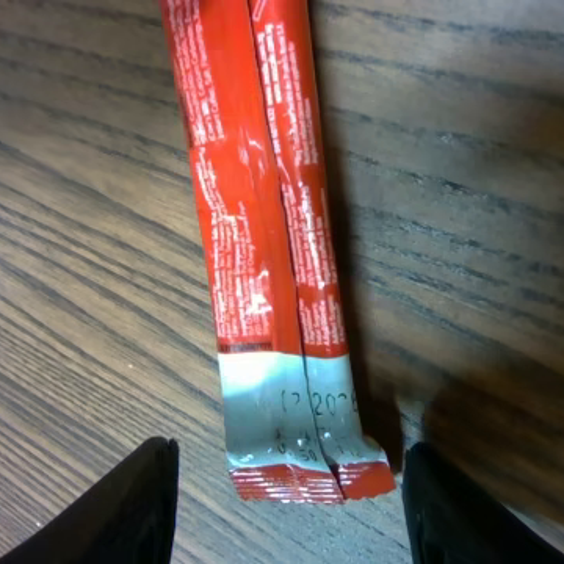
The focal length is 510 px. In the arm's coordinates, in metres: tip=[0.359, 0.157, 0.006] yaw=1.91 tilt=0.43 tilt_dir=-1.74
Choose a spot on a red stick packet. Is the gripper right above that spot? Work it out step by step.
Red stick packet: at (301, 455)
Going straight down, the gripper lands at: (297, 461)
Error right in the image ≈ 0.001 m
Error up in the image ≈ 0.002 m
Image right, in the arm's axes = (cos(yaw), sin(yaw)) = (cos(1.91), sin(1.91)) = (-0.333, 0.943)
Image up, in the arm's axes = (-sin(yaw), cos(yaw)) = (-0.943, -0.333)
Move = error right * image right + error up * image up = 0.001 * (-0.333, 0.943) + 0.002 * (-0.943, -0.333) = (-0.002, 0.000) m
Target = tip + move = (0.359, 0.157) + (-0.002, 0.000) = (0.357, 0.157) m
Distance to move = sqrt((-0.002)^2 + 0.000^2) = 0.002 m
Lined up (within 0.02 m)? 0.002 < 0.02, so yes
